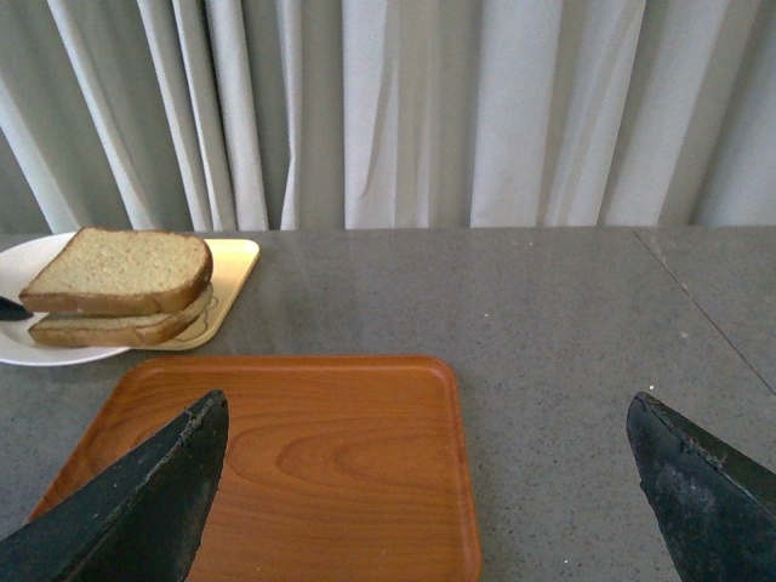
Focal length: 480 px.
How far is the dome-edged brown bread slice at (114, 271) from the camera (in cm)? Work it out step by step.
Real span ~ 15.4 cm
Endpoints: (44, 268), (209, 277)
Span in pixels = sqrt((209 - 44)**2 + (277 - 268)**2) = 165 px
Distance from the camera = focal length * real span / span in pixels = 480 * 15.4 / 165 = 44.8 cm
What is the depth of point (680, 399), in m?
0.420
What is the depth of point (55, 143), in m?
0.661
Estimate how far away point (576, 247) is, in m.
0.649
